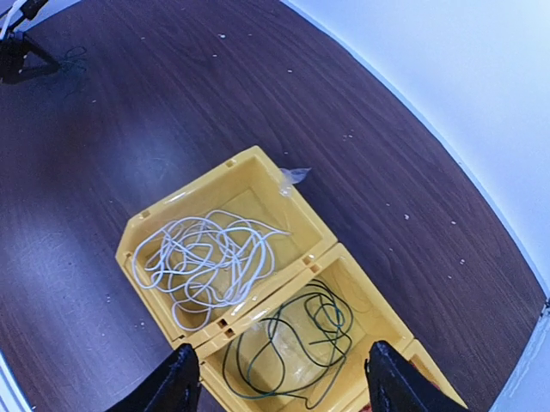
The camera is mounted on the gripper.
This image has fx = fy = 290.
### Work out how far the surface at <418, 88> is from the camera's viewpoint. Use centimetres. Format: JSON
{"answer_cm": 43.3}

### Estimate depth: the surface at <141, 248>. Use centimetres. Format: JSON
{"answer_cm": 25.1}

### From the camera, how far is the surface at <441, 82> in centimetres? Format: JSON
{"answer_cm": 39.1}

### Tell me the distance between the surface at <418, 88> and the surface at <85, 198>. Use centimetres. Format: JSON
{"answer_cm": 53.0}

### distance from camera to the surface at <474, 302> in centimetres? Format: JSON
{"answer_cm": 33.8}

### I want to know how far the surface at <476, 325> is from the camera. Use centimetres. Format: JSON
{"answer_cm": 32.6}

